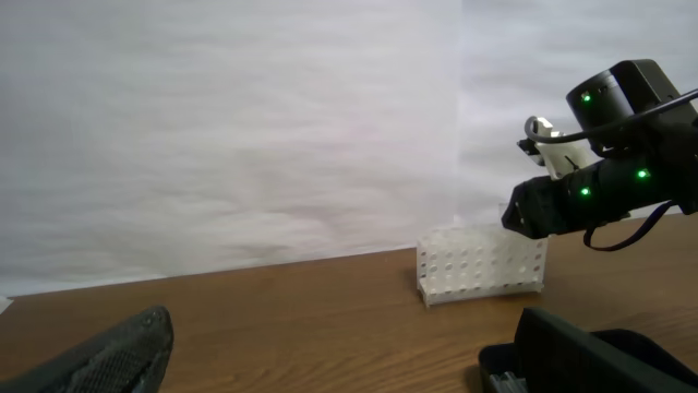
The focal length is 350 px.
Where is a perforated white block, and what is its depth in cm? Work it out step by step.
Pixel: (481, 261)
Opposite edges: (416, 269), (545, 252)
Size in pixels = √((545 - 416)² + (269 - 252)²) = 130 px
Real size ≈ 18.9 cm
Depth = focal length × real size / size in pixels = 350 × 18.9 / 130 = 50.9 cm
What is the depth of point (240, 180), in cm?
60.5
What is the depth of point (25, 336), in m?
0.518
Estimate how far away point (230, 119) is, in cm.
57.2
